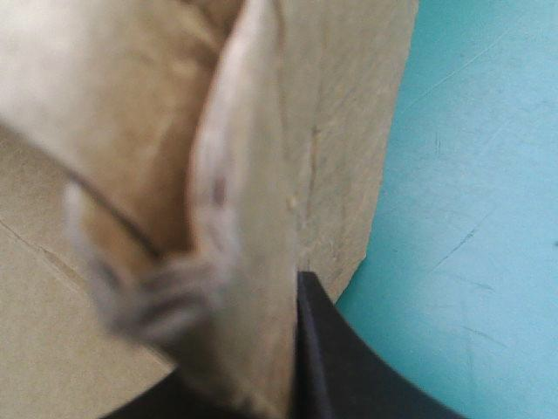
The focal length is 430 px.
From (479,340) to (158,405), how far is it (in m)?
0.178

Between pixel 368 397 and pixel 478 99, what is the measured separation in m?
0.206

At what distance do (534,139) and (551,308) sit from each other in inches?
3.21

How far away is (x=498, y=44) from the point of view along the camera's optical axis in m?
0.237

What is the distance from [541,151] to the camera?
8.41 inches

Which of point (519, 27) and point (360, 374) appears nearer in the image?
point (360, 374)

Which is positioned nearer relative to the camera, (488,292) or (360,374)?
(360,374)

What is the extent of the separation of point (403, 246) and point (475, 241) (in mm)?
34

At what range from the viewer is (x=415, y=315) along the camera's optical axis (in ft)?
0.681

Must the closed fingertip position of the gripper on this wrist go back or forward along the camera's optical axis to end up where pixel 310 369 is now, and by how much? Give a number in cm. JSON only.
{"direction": "back", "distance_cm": 4.8}

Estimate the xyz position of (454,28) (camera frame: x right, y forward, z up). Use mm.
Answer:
(101, 248, 92)

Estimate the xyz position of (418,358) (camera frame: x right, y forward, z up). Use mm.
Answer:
(65, 201, -78)

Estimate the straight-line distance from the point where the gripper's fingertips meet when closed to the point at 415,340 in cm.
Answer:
11.1

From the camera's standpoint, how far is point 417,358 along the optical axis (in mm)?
202

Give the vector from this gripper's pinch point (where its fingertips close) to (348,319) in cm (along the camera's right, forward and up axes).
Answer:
(3.4, 9.4, -3.3)

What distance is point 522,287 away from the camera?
0.198 m

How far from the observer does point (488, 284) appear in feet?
0.665

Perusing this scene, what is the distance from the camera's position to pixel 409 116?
0.787ft

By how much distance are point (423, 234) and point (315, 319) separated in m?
0.143

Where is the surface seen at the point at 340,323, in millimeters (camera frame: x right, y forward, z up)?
(13, 90, -28)

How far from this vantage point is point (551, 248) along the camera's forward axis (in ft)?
0.655

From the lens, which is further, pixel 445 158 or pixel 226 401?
pixel 445 158

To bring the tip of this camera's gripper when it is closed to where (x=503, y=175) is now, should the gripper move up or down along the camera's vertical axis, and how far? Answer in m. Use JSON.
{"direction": "up", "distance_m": 0.039}

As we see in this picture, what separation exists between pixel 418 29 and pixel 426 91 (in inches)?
1.64

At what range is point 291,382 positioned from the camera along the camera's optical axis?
8.9 centimetres
